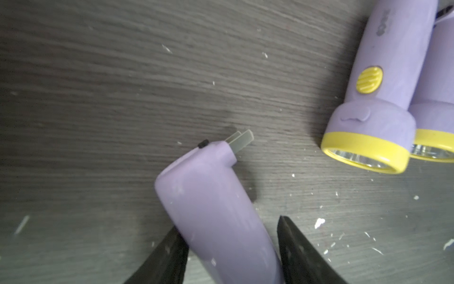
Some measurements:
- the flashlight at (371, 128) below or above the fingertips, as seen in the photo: above
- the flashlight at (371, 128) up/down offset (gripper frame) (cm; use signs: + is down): -5.2
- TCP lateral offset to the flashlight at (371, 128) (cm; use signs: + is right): 7.8
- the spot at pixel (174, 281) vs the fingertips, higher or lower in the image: lower
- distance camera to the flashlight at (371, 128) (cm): 8.8
